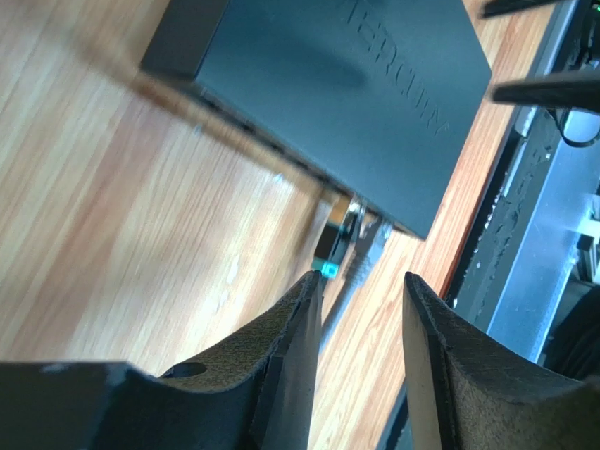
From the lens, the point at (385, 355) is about 29.7 cm away.
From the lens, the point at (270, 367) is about 7.7 cm away.
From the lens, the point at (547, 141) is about 42.6 cm away.
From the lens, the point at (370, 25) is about 15.4 cm away.
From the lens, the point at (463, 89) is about 21.7 cm away.
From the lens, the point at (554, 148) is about 45.2 cm away.
